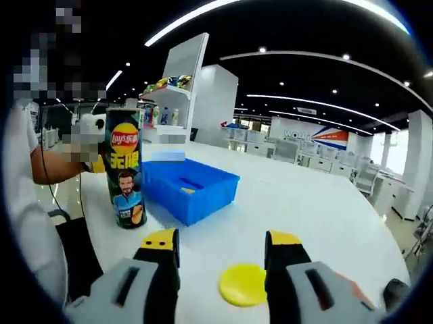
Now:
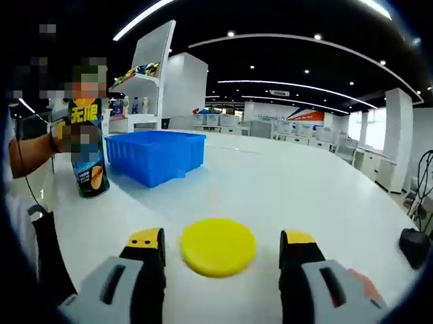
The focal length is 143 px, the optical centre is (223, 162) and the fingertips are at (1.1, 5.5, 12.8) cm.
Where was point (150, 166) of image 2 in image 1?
[190, 210]
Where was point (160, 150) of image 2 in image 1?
[199, 194]
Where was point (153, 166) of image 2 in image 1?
[191, 208]
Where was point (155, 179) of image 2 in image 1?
[192, 219]
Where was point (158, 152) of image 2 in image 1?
[197, 196]
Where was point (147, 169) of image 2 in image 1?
[187, 212]
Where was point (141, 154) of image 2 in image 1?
[182, 199]
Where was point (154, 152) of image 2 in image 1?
[194, 197]
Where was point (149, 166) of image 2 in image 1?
[189, 210]
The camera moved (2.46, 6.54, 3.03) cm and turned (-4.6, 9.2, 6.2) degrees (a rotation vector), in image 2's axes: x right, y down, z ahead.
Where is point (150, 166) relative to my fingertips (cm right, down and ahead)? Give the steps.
Match in image 1: (190, 210)
Lens distortion: too large to triangulate
Depth by eye ~ 20.0 cm
Right of the camera ~ -11.4 cm
Down from the camera ~ 0.6 cm
Offset = (right, down, depth) - fingertips = (-11.4, 0.6, 20.0) - (1.1, 5.5, 12.8) = (-12.5, -4.9, 7.2) cm
Between the fingers? no
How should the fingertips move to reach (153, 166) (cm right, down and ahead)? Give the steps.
Match in image 1: (191, 208)
Lens distortion: too large to triangulate
Depth by eye ~ 20.5 cm
Right of the camera ~ -11.1 cm
Down from the camera ~ 0.6 cm
Offset = (right, down, depth) - fingertips = (-11.1, 0.6, 20.5) - (1.1, 5.5, 12.8) = (-12.2, -4.9, 7.7) cm
Between the fingers? no
